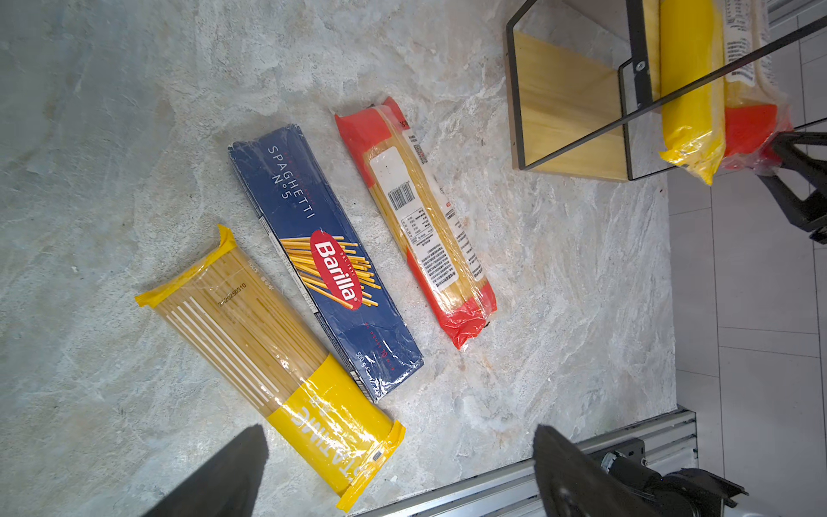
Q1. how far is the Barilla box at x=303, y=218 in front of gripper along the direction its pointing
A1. 20.8 cm.

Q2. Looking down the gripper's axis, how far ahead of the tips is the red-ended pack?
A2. 27.7 cm.

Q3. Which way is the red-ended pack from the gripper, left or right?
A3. Right.

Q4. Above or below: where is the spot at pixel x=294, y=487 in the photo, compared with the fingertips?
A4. Below.

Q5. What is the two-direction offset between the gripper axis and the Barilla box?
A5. Left 9.6 cm, then up 0.4 cm.

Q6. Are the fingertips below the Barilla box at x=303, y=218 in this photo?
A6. Yes.

